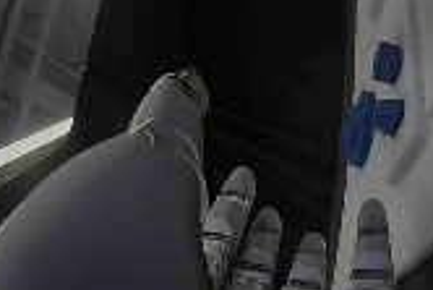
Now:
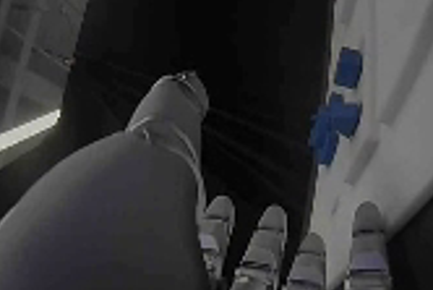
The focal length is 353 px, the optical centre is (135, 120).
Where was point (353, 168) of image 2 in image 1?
[396, 168]
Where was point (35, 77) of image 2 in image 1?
[46, 85]
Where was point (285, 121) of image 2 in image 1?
[301, 124]
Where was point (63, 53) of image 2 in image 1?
[75, 61]
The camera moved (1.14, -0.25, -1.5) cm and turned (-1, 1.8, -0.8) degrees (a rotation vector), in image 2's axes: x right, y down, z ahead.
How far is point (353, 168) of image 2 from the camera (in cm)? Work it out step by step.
In image 1: (396, 168)
Lens distortion: too large to triangulate
Depth by eye ≈ 18.4 cm
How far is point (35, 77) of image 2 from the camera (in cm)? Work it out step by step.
In image 1: (46, 85)
Lens distortion: too large to triangulate
Depth by eye ≈ 266.9 cm
